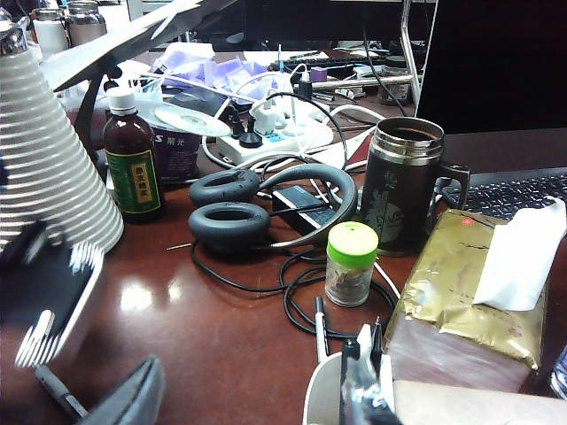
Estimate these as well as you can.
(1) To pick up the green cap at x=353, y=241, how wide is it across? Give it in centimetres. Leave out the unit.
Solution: 4.8
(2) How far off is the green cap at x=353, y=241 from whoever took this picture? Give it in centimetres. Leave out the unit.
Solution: 40.3
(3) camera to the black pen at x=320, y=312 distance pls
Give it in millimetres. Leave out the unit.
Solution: 405
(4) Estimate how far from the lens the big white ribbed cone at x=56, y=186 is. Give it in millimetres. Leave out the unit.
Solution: 436
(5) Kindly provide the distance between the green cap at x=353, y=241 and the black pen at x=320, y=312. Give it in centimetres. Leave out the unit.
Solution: 7.9
